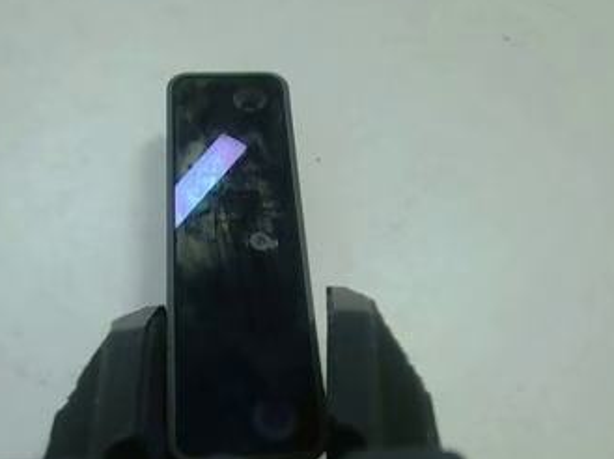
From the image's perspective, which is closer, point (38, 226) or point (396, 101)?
point (38, 226)

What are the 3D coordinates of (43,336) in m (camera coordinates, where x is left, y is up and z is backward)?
(0.054, -0.021, -0.107)

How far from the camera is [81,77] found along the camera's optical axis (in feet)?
0.481

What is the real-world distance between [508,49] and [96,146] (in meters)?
0.132

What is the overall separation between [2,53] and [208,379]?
0.108 m

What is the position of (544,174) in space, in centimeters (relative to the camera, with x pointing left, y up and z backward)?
(-6.4, 1.4, -16.7)

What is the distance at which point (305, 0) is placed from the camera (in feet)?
0.604

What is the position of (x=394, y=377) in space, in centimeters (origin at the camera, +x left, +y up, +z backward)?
(-1.3, -2.2, -8.3)

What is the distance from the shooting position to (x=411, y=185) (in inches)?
6.04

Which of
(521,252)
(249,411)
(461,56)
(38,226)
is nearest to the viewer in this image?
(249,411)

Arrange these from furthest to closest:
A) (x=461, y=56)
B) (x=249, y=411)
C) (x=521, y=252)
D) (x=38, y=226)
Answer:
(x=461, y=56) → (x=521, y=252) → (x=38, y=226) → (x=249, y=411)

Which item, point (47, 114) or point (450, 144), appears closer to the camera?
point (47, 114)

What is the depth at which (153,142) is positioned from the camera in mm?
141

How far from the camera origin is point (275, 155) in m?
0.119

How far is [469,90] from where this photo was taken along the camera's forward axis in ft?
0.588

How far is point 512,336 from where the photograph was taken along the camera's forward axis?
0.135 metres

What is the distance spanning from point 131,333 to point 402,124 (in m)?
0.103

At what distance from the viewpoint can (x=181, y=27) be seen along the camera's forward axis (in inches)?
6.51

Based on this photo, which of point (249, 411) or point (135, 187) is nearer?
point (249, 411)

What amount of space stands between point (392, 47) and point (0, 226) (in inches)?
4.86

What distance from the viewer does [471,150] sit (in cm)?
16.6

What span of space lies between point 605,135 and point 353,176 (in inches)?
3.26

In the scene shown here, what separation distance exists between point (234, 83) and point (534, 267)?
0.284 ft
